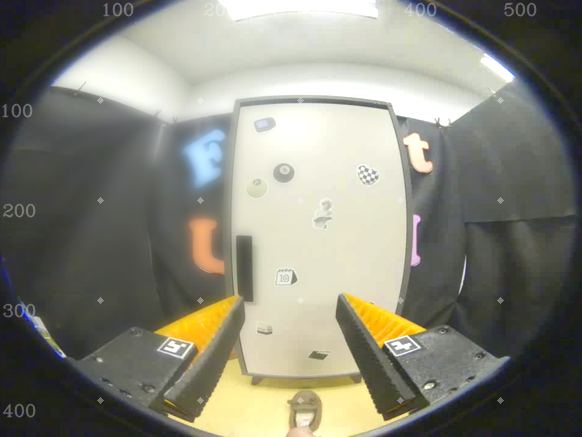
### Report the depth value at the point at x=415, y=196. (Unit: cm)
99.7 cm, roughly.

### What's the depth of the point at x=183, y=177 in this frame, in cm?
Estimated at 110.2 cm.

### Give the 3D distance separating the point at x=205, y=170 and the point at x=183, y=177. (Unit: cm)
Somewhere around 16.8 cm.

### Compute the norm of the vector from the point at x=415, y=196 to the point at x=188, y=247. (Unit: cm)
Somewhere around 138.1 cm.

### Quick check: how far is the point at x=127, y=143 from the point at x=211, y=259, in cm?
They're about 99.6 cm apart.

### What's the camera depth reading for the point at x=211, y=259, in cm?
Maybe 103.0 cm.

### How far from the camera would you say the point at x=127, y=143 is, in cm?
81.2 cm, roughly.

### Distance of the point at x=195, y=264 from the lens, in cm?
Depth: 103.6 cm.

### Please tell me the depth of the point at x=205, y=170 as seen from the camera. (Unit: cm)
Roughly 108.4 cm.

